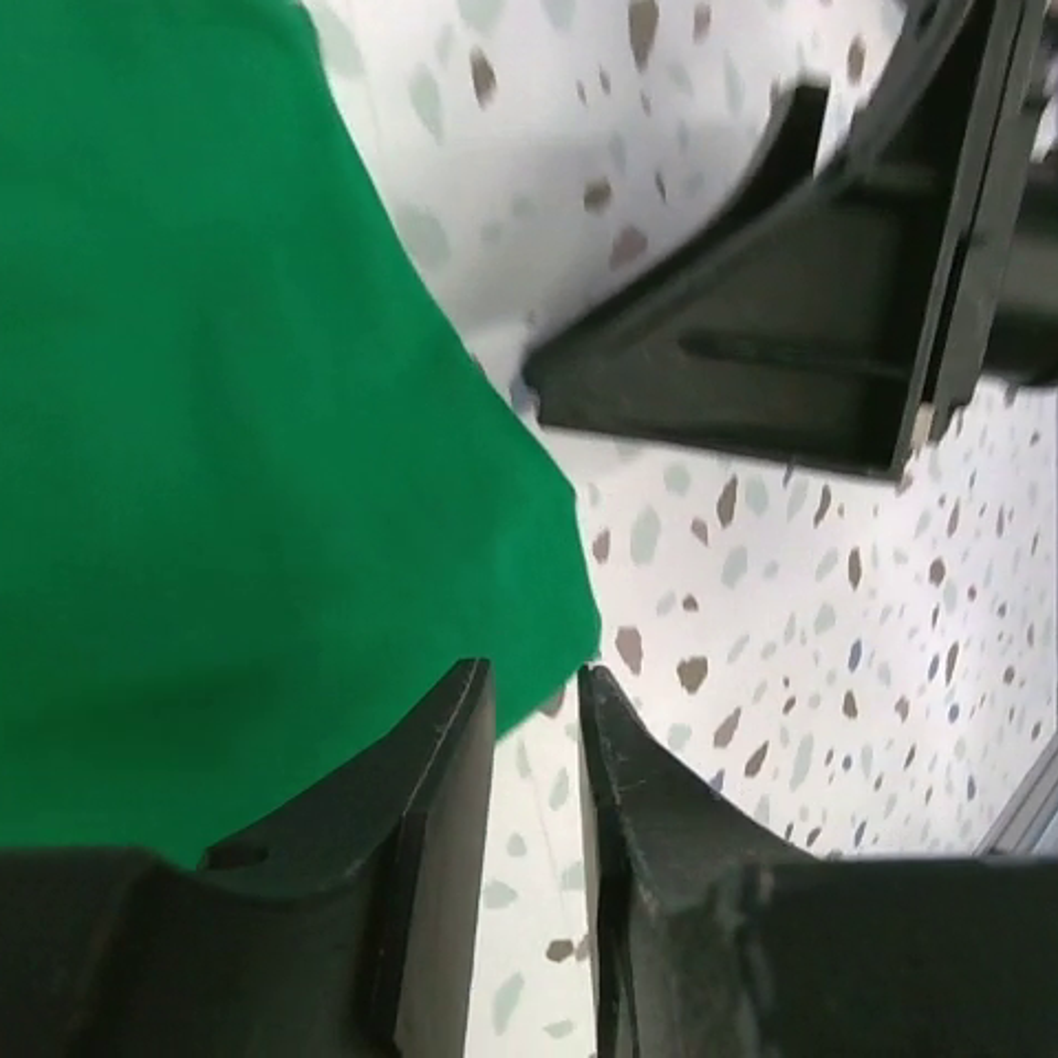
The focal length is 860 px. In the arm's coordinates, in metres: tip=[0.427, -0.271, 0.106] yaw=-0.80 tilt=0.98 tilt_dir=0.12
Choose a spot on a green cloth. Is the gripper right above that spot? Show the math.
Green cloth: pixel (201, 494)
Going straight down, the gripper lands at: (321, 609)
Error right in the image ≈ -0.027 m
Error up in the image ≈ 0.029 m
Image right, in the arm's axes = (cos(yaw), sin(yaw)) = (cos(-0.80), sin(-0.80)) = (0.697, -0.717)
Image up, in the arm's axes = (-sin(yaw), cos(yaw)) = (0.717, 0.697)
Move = error right × image right + error up × image up = -0.027 × (0.697, -0.717) + 0.029 × (0.717, 0.697) = (0.002, 0.040) m
New position = tip + move = (0.427, -0.271) + (0.002, 0.040) = (0.429, -0.231) m
Length of the move = √(0.002² + 0.040²) = 0.040 m
Lined up (within 0.02 m)? 0.040 ≥ 0.02, so no
